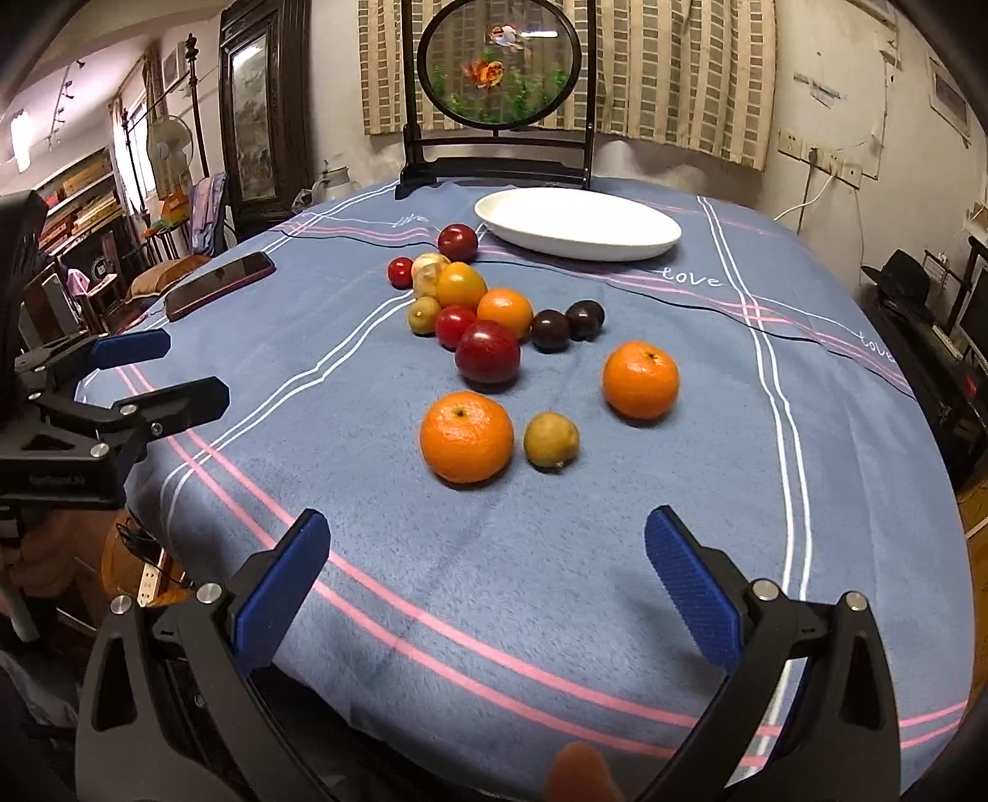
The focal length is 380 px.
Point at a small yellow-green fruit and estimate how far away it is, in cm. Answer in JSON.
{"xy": [551, 440], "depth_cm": 17.9}
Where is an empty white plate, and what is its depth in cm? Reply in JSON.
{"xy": [577, 223], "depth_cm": 45.8}
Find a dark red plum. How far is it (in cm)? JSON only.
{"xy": [486, 361], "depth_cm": 21.5}
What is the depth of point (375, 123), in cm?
116.3
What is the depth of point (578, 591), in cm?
13.3
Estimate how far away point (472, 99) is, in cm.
52.9
